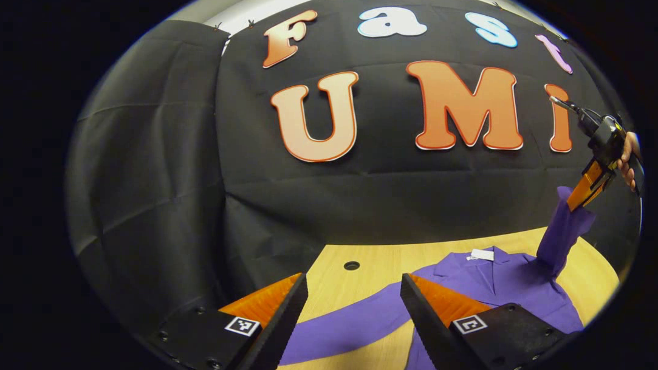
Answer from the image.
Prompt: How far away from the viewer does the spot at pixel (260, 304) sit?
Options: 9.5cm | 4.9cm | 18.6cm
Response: 9.5cm

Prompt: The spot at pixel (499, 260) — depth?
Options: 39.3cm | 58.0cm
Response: 39.3cm

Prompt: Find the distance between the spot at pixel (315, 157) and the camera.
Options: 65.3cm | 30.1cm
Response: 65.3cm

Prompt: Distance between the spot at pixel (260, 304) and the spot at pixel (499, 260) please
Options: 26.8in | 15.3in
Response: 26.8in

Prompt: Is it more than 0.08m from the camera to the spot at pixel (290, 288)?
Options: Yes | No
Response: Yes

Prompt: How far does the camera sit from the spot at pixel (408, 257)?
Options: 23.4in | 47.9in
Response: 23.4in

